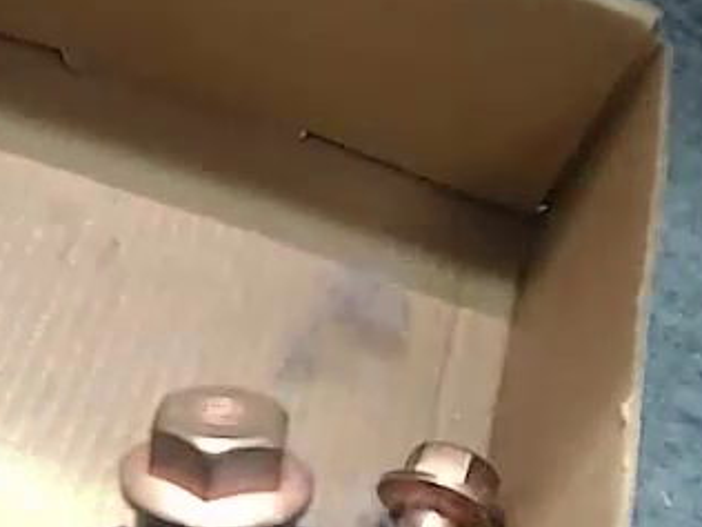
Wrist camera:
With point (221, 419) set to zero depth, point (620, 212) sits at 2.5in.
The distance from the camera to point (67, 368) comes out to 6.6in.
Point (687, 167) lies at a distance from point (387, 321) of about 3.4in.
